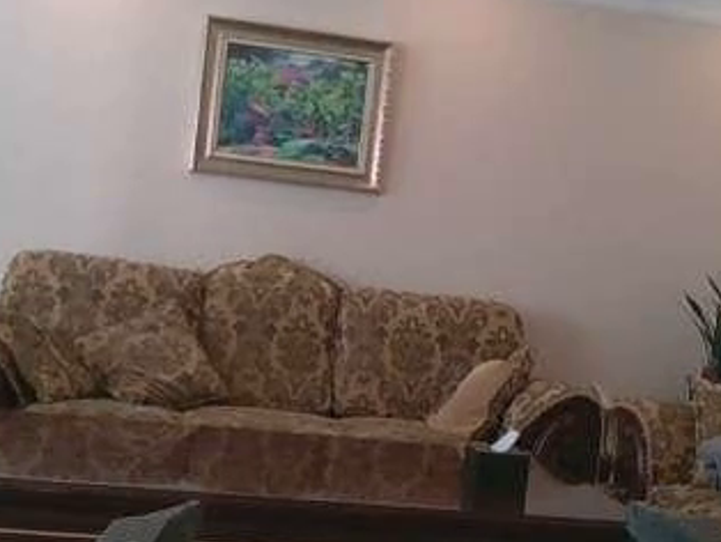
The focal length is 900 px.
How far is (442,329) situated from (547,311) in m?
0.626

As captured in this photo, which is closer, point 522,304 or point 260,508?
point 260,508

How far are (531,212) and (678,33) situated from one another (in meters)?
1.063

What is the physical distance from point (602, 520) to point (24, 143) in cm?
284.0

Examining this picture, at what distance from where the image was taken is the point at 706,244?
403.3 cm

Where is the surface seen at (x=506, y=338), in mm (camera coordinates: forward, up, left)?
(3590, -274, -584)

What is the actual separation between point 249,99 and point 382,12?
0.683m

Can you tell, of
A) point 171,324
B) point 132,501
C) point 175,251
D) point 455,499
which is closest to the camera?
point 132,501

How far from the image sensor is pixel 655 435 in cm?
268.8

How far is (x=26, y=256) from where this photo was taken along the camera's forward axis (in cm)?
342.7

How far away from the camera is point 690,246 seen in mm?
4023

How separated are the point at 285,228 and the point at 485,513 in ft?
7.320

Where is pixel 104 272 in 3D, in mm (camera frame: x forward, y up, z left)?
(3447, -8, 975)

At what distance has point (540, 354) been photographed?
3.926 metres

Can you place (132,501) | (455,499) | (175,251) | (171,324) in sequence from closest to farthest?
(132,501)
(455,499)
(171,324)
(175,251)

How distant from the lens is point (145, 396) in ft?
10.211

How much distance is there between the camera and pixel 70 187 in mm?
3711

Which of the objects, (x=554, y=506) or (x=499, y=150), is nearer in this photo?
(x=554, y=506)

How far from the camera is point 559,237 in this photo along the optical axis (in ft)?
12.971

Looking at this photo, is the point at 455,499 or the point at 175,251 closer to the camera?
the point at 455,499

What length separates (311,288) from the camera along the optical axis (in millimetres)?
3582

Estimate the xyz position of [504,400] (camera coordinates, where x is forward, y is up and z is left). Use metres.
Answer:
(3.112, -0.454, -0.500)

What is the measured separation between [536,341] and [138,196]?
1.801 m
